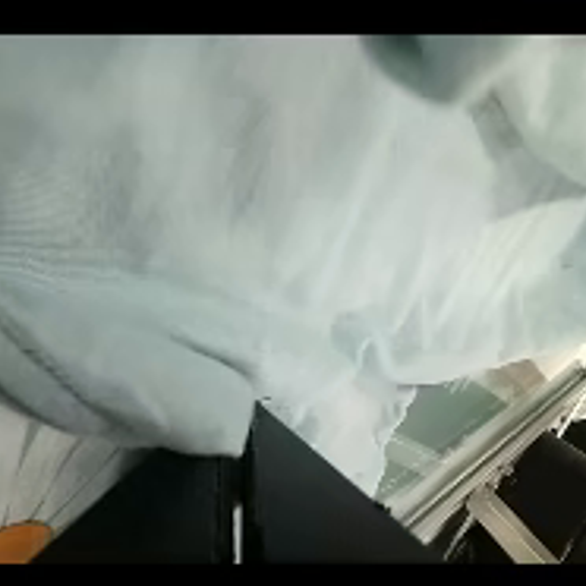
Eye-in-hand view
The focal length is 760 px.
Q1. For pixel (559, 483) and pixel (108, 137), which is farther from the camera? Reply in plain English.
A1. That would be pixel (559, 483).

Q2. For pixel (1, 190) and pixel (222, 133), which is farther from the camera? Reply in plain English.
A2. That would be pixel (222, 133).

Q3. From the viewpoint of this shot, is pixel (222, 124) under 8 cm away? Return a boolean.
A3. False

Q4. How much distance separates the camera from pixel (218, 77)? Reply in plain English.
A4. Close to 15.1 cm.

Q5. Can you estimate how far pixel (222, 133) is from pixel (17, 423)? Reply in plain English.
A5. It comes to 7.7 cm.

